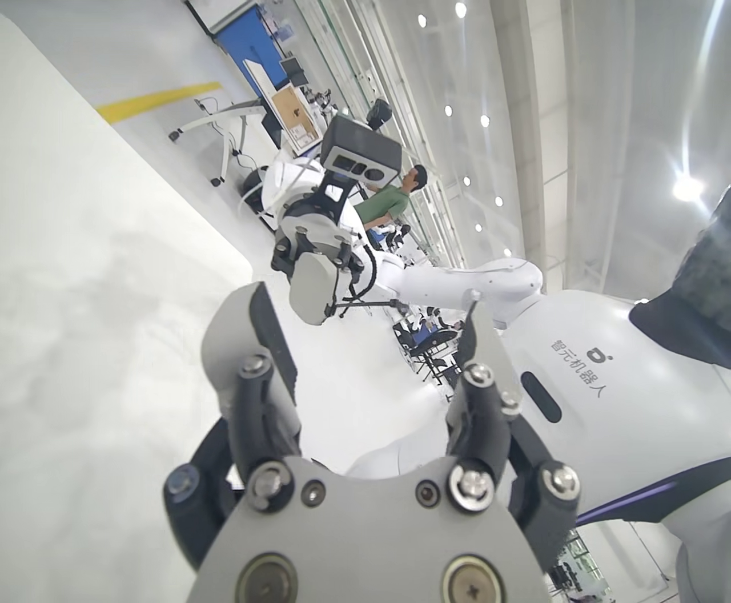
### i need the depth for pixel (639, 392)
27.4 centimetres

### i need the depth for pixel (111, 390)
27.2 centimetres

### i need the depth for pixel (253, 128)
365.2 centimetres

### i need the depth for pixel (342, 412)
223.9 centimetres

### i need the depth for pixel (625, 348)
30.6 centimetres

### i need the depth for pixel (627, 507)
26.6 centimetres

